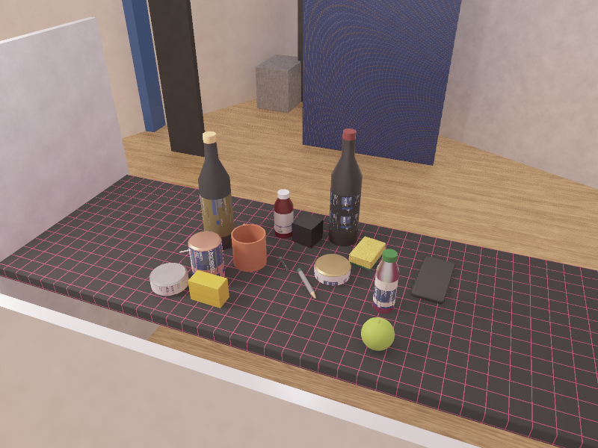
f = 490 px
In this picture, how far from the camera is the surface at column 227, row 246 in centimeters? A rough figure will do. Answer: 124cm
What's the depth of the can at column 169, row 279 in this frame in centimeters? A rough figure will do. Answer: 109cm
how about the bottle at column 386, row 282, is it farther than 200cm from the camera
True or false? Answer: false
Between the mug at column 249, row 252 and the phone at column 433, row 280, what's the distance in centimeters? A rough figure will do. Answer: 43cm
